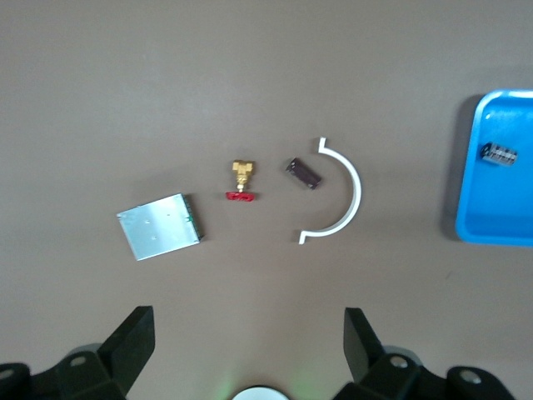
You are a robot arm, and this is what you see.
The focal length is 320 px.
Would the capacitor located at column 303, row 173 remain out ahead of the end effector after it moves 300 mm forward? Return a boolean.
True
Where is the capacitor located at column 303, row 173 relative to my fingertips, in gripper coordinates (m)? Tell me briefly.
You'd move 0.071 m right, 0.079 m up and 0.420 m forward.
